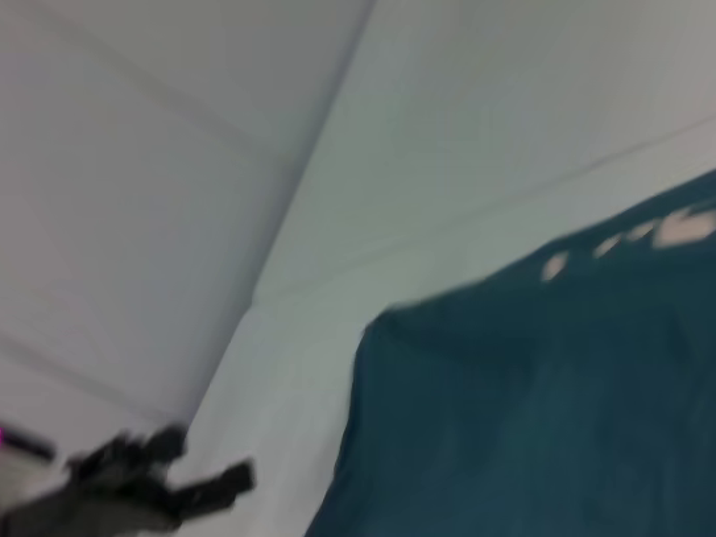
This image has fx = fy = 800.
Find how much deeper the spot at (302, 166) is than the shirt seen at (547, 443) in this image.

688 mm.

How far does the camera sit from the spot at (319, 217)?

939 mm.

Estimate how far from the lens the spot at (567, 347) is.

452 mm.

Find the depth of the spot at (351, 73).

1153 mm.

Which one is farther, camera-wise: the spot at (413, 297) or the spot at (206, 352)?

The spot at (206, 352).

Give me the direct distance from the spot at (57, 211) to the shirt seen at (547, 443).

676 mm.

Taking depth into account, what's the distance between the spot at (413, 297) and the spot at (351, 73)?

599 mm.

